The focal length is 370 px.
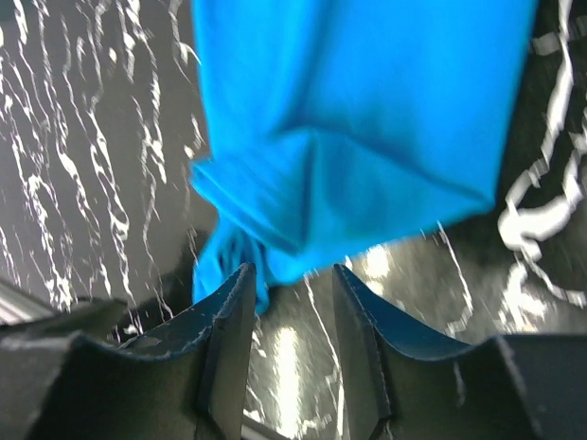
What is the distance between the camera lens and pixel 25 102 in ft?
1.11

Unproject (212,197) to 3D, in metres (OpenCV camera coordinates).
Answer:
(-0.033, -0.009, 0.150)

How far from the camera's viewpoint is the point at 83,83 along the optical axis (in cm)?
28.0

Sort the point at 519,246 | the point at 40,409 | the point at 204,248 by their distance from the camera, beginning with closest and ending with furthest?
the point at 40,409, the point at 519,246, the point at 204,248

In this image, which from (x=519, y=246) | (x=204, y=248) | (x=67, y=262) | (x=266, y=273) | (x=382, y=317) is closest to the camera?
(x=382, y=317)

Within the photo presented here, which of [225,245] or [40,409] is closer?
[40,409]

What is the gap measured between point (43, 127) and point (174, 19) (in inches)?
7.82

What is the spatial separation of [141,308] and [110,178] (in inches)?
4.48

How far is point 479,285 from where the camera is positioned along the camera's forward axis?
15.9 centimetres

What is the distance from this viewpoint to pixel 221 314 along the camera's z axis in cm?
9.3

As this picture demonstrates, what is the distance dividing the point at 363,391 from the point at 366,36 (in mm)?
130

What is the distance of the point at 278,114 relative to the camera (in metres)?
0.16

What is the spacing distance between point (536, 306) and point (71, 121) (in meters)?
0.34

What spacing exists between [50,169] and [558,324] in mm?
399

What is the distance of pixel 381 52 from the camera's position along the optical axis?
0.15 m

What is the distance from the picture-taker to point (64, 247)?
37.3 cm

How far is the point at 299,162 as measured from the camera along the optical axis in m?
0.14

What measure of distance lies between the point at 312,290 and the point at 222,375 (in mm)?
132

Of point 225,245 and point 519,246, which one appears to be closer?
point 519,246

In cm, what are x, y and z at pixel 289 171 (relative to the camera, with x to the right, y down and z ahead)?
(-0.2, -1.9, 14.5)

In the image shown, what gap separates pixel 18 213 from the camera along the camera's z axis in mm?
414

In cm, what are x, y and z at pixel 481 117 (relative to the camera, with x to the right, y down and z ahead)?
(6.9, -3.8, 13.6)

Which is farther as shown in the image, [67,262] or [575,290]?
[67,262]
